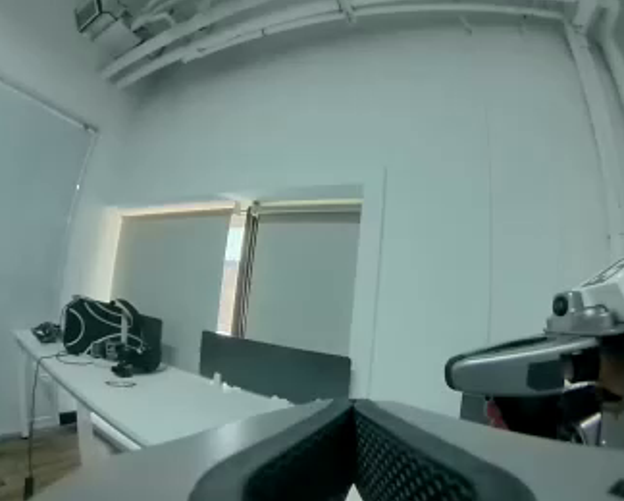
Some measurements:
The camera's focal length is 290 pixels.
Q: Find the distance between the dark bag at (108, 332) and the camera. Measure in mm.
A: Approx. 1548 mm.
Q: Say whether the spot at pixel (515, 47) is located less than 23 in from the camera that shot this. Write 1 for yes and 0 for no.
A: 0
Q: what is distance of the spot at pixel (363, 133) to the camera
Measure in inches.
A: Approx. 56.0 in.
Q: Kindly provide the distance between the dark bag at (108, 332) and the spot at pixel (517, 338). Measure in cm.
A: Approx. 211.5 cm.
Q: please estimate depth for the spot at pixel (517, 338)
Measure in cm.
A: Approx. 93.7 cm.
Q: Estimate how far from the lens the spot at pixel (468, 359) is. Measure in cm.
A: Approx. 16.7 cm.
